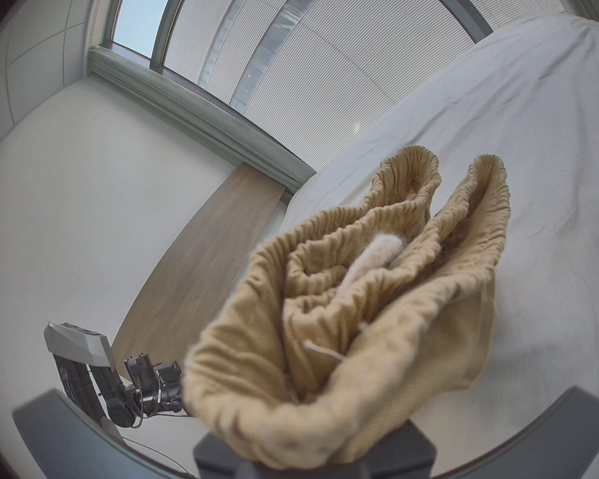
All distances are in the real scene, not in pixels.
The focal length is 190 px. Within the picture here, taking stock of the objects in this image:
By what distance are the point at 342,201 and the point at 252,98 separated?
1086 mm

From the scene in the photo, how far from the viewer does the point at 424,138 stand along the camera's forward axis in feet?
1.325

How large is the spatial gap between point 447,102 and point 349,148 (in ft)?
1.976

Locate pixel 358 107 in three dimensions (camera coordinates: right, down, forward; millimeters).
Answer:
(340, -794, 961)

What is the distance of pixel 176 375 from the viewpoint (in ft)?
0.887

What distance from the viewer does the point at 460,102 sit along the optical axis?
0.333 m

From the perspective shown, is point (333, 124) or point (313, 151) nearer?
point (333, 124)

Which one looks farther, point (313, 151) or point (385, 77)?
point (313, 151)

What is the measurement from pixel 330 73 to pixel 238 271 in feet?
4.078

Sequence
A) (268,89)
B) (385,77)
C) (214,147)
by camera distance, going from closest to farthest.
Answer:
(385,77), (268,89), (214,147)

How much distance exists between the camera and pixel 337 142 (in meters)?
1.169

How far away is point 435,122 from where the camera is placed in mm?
397

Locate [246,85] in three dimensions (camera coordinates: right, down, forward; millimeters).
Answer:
(-375, -1035, 1046)

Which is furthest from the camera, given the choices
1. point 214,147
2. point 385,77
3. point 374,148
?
point 214,147

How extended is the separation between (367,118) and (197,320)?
1.454 metres

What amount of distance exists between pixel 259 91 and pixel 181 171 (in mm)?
751

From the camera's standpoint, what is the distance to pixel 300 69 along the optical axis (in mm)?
887

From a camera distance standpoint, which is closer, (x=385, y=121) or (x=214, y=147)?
(x=385, y=121)

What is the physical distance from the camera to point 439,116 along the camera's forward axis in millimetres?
392

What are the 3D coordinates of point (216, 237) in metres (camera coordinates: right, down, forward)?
(-0.481, -0.011, 1.045)

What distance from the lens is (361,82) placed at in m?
0.850

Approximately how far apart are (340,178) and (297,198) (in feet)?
1.729

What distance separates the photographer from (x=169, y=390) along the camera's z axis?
0.826 feet
